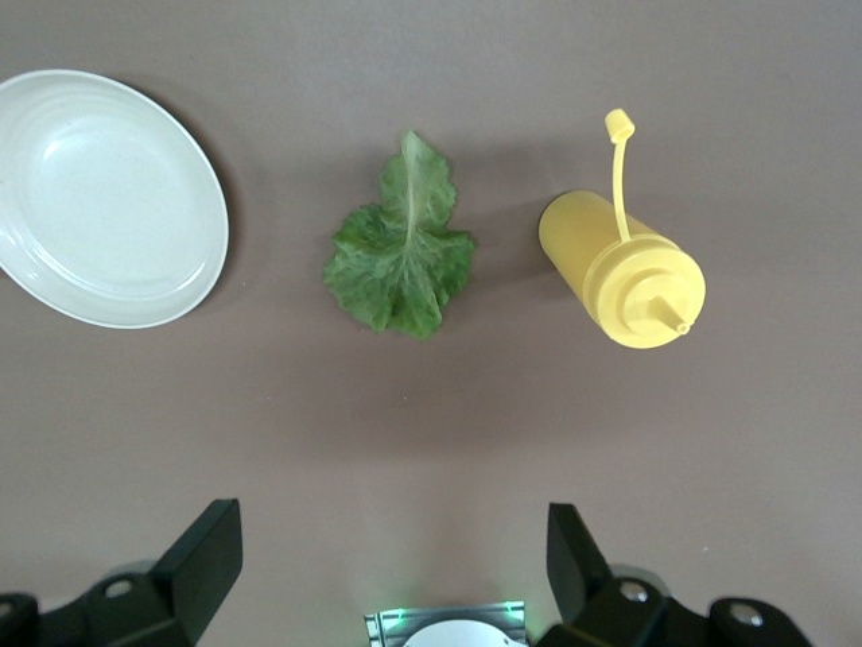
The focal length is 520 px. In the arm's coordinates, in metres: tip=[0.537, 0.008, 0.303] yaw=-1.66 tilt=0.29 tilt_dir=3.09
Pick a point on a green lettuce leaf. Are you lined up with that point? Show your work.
Green lettuce leaf: at (400, 258)
Spot straight below the gripper: (412, 260)
Gap right in the image: about -0.010 m
Gap up in the image: about 0.003 m
Image right, in the arm's axes = (cos(yaw), sin(yaw)) = (cos(-1.66), sin(-1.66)) = (-0.089, -0.996)
Image up, in the arm's axes = (-sin(yaw), cos(yaw)) = (0.996, -0.089)
Move = gap right * image right + gap up * image up = -0.010 * (-0.089, -0.996) + 0.003 * (0.996, -0.089) = (0.004, 0.010) m
Target = tip + move = (0.537, 0.008) + (0.004, 0.010) = (0.541, 0.018) m
Length of the move = sqrt(0.004^2 + 0.010^2) = 0.011 m
Lined up (within 0.02 m)? 0.011 < 0.02, so yes
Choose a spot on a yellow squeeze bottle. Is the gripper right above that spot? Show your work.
Yellow squeeze bottle: at (626, 276)
Spot straight below the gripper: (412, 260)
Gap right in the image: about 0.120 m
Gap up in the image: about 0.031 m (measured in the arm's xy plane; from this camera angle, the point appears below the landing spot)
Image right, in the arm's axes = (cos(yaw), sin(yaw)) = (cos(-1.66), sin(-1.66)) = (-0.089, -0.996)
Image up, in the arm's axes = (-sin(yaw), cos(yaw)) = (0.996, -0.089)
Move = gap right * image right + gap up * image up = 0.120 * (-0.089, -0.996) + 0.031 * (0.996, -0.089) = (0.020, -0.122) m
Target = tip + move = (0.537, 0.008) + (0.020, -0.122) = (0.557, -0.114) m
Length of the move = sqrt(0.020^2 + (-0.122)^2) = 0.124 m
Lined up (within 0.02 m)? 0.124 >= 0.02, so no
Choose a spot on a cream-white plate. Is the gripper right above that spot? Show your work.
Cream-white plate: at (107, 201)
Spot straight below the gripper: (412, 260)
Gap right in the image: about -0.246 m
Gap up in the image: about 0.051 m
Image right, in the arm's axes = (cos(yaw), sin(yaw)) = (cos(-1.66), sin(-1.66)) = (-0.089, -0.996)
Image up, in the arm's axes = (-sin(yaw), cos(yaw)) = (0.996, -0.089)
Move = gap right * image right + gap up * image up = -0.246 * (-0.089, -0.996) + 0.051 * (0.996, -0.089) = (0.073, 0.240) m
Target = tip + move = (0.537, 0.008) + (0.073, 0.240) = (0.610, 0.248) m
Length of the move = sqrt(0.073^2 + 0.240^2) = 0.251 m
Lined up (within 0.02 m)? 0.251 >= 0.02, so no
